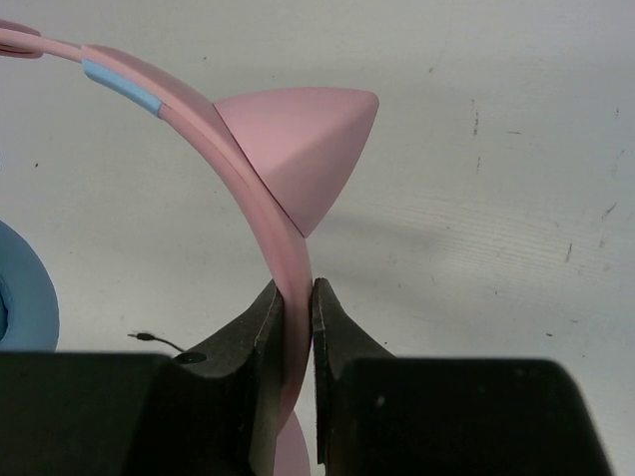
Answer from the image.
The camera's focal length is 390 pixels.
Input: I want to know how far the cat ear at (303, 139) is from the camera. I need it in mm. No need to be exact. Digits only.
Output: 113
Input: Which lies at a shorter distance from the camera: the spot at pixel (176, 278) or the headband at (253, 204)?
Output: headband at (253, 204)
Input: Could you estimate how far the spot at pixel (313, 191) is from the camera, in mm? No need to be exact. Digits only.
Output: 117
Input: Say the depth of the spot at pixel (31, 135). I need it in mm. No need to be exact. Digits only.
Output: 570
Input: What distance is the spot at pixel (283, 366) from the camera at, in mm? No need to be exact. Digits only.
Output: 122
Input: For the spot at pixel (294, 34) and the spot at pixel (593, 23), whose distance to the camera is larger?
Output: spot at pixel (294, 34)
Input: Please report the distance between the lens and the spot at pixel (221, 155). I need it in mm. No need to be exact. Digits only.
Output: 107
